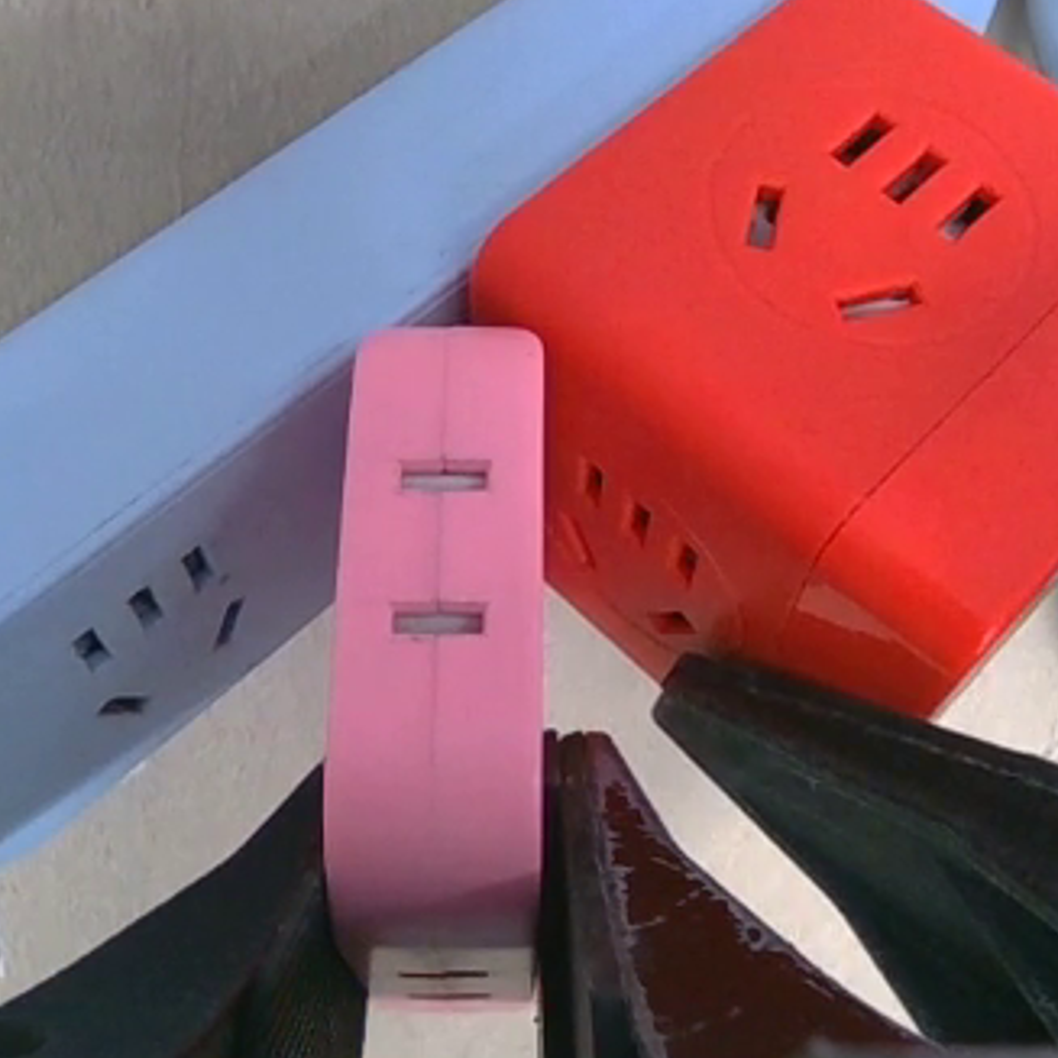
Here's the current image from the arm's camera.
Which way, left or right in the image, would the red cube socket at pixel (897, 302) be shoved if the pale blue power strip at pixel (11, 584) were pushed straight into it?

right

If the camera were centred on the pink plug adapter at pixel (431, 771) and should pan to centre the red cube socket at pixel (897, 302), which pan direction would be an error, right or left?

left

To drag a cursor across this photo from the pink plug adapter at pixel (431, 771) to the pale blue power strip at pixel (11, 584), which way would you move the mouse, left or right?

left

Taking image rows numbered from the bottom, is the row of the pink plug adapter at pixel (431, 771) minus the row of the pale blue power strip at pixel (11, 584) negative or positive?

negative

Suppose the gripper picks items starting from the bottom of the frame and working up. Which of the red cube socket at pixel (897, 302) or the pink plug adapter at pixel (431, 771) does it pick second?

the red cube socket

